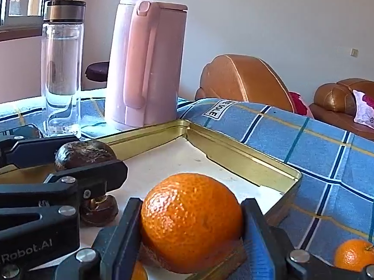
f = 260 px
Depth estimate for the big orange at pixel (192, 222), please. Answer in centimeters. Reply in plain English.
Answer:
Its depth is about 9.4 cm.
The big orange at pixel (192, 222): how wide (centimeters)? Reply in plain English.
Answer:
Roughly 4.0 cm.
